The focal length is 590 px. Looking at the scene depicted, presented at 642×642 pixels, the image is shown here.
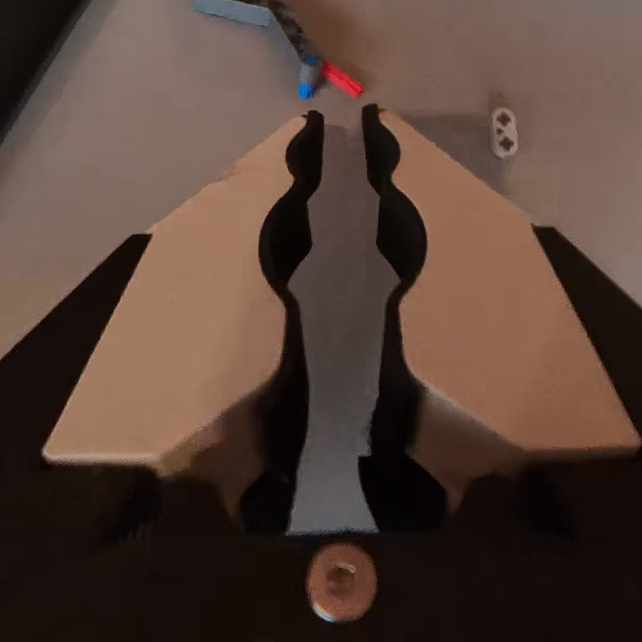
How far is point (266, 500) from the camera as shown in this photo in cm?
18.3

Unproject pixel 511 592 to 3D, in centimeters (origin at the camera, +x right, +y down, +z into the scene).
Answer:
(1.6, 2.1, 5.6)

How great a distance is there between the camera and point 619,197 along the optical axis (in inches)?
7.26

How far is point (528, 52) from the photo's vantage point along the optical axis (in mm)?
181

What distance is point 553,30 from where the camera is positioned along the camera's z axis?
18.1 centimetres

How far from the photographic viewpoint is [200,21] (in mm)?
174

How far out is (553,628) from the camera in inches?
2.15

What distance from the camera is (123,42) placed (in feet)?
0.569

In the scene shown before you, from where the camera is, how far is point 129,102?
175mm

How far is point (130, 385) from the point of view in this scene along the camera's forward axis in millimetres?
77
